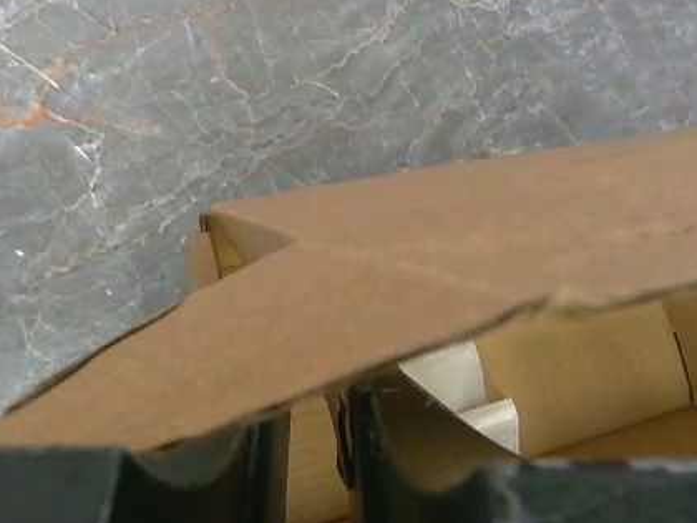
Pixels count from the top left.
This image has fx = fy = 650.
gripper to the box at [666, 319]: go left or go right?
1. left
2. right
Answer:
2
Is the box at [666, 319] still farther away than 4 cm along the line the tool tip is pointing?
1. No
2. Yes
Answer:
2
